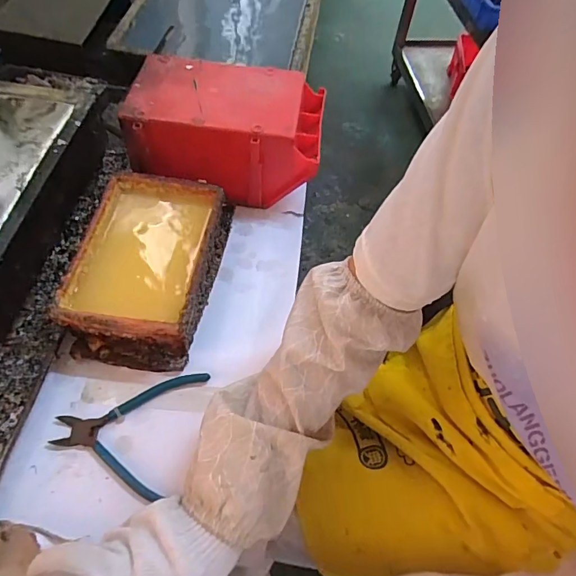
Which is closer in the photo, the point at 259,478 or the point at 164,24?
the point at 259,478

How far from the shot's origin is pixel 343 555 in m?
0.423

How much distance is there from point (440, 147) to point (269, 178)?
31.2 cm

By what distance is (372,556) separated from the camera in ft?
1.370

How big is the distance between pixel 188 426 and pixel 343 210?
132.3 centimetres

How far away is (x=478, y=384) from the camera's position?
0.427 metres

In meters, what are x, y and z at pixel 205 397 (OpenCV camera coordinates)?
(-0.084, 0.111, 0.455)

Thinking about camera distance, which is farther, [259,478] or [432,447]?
[432,447]

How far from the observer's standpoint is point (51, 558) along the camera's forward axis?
0.314m

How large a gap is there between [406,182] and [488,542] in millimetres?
324

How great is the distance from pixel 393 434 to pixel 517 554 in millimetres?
141

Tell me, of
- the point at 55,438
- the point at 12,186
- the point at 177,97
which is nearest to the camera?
the point at 55,438

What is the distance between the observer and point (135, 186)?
528 mm

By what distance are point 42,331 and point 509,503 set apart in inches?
19.33

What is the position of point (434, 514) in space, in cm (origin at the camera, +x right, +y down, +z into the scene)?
(13.5, 20.9, 41.2)

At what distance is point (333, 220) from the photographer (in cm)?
164.1

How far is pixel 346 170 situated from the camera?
5.706 feet

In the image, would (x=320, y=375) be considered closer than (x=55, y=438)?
Yes

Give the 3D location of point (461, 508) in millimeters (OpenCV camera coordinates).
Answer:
(159, 202, 410)

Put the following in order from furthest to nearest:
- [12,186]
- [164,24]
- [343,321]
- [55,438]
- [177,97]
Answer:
[164,24] > [177,97] > [12,186] > [55,438] > [343,321]

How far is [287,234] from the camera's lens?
0.579 meters

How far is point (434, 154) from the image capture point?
11.01 inches

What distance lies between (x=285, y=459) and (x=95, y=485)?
18.7 cm
